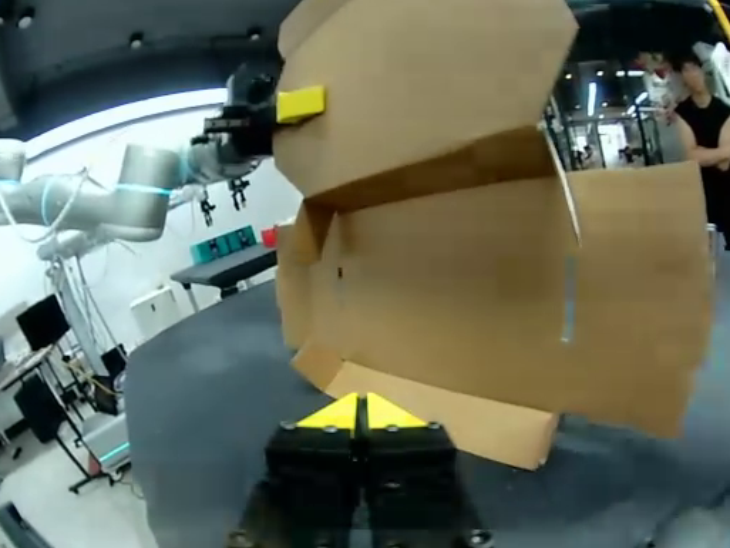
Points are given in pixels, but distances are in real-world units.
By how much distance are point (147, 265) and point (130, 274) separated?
20.0cm

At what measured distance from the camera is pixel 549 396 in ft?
0.48

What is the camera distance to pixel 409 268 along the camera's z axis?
0.22m

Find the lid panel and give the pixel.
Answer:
[430,57]

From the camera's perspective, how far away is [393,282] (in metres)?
0.24

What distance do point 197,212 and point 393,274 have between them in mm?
3081

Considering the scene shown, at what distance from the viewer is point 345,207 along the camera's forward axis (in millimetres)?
262

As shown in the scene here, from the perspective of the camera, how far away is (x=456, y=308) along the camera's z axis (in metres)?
0.20

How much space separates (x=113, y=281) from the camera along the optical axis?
2.04 metres

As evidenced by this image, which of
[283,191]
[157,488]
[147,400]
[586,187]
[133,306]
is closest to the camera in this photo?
[586,187]

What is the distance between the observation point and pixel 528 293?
0.16 m

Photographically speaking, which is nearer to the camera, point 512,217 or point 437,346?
point 512,217

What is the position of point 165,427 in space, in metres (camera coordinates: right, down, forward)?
(-0.207, 0.160, 0.229)

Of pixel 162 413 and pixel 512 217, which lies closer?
pixel 512 217

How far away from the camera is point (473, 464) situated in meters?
0.14

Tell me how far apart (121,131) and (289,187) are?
2.18m

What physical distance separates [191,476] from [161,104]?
128.69 inches

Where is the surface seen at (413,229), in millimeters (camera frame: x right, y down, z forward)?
(36, -33, 218)
